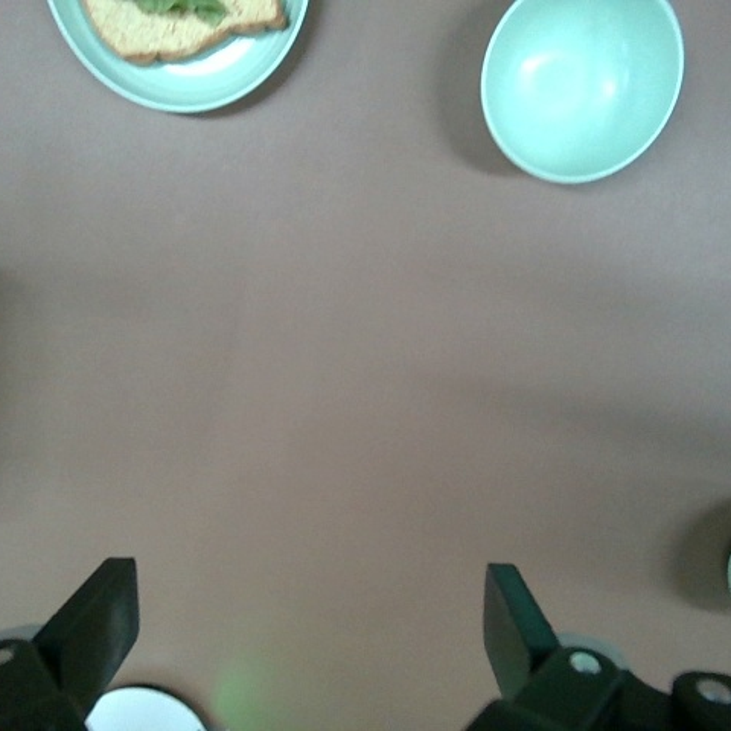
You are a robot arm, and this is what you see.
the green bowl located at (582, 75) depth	17.4 inches
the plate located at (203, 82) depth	18.0 inches
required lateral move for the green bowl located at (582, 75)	Right
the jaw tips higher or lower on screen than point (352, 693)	Higher
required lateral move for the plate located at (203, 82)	Left
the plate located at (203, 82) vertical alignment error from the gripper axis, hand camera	10.3 inches up
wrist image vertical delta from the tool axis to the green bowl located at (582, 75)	10.2 inches up
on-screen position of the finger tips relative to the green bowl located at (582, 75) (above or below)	Below
